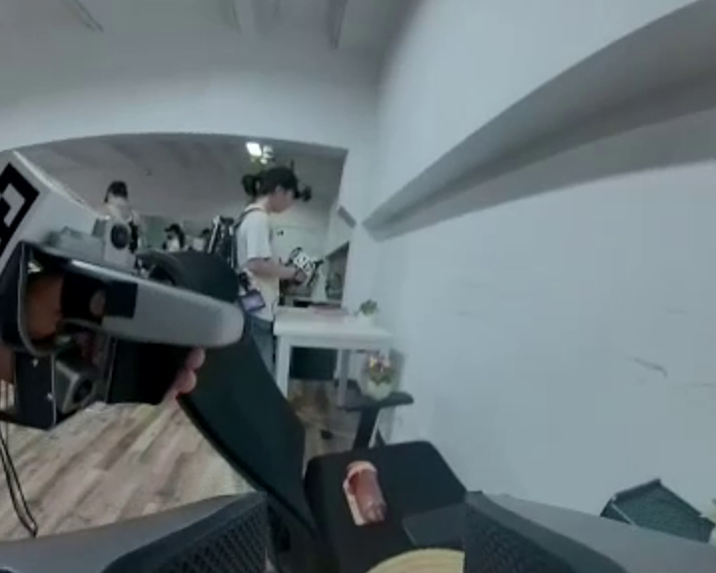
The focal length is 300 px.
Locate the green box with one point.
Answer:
(663, 512)

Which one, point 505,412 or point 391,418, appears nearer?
point 505,412

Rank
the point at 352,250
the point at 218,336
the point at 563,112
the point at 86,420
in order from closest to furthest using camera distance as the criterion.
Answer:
the point at 218,336, the point at 563,112, the point at 86,420, the point at 352,250

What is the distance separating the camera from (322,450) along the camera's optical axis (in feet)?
5.200

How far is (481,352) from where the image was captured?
865mm

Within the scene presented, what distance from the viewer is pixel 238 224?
4.815 feet

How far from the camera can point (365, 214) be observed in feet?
7.406

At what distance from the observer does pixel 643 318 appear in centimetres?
39.6

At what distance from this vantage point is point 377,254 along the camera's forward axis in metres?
2.413

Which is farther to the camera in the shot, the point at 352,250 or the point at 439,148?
the point at 352,250

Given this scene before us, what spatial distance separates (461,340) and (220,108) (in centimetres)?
258.6

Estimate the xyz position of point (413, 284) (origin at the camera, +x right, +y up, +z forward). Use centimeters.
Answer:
(28.4, 1.4, 154.3)

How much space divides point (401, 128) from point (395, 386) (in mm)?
1388

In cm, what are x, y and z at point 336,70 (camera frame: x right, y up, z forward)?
(-19.3, 187.2, 244.7)

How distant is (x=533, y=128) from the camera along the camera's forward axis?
0.667 metres

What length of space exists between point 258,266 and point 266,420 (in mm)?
954

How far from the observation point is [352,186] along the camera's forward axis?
251.8 centimetres

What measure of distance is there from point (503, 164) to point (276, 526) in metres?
1.139
